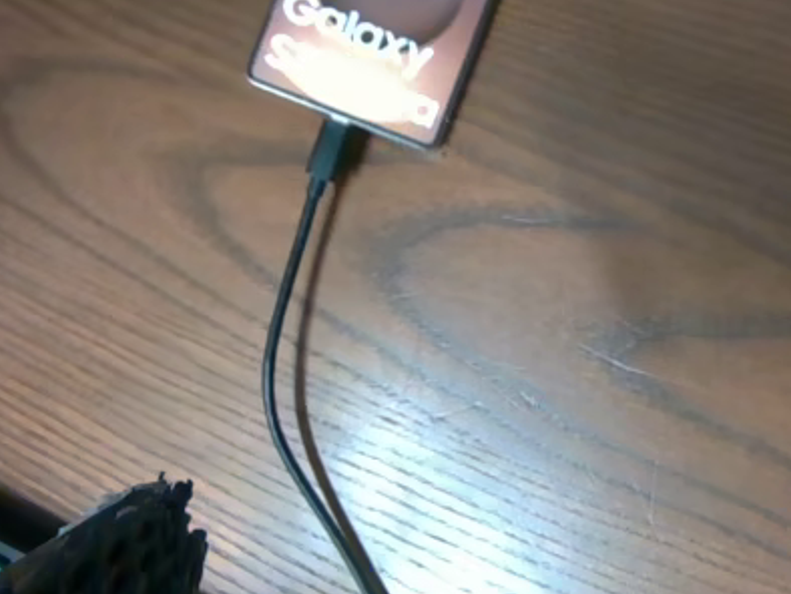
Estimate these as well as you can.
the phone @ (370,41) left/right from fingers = left 49 millimeters
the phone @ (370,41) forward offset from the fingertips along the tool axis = 203 millimeters
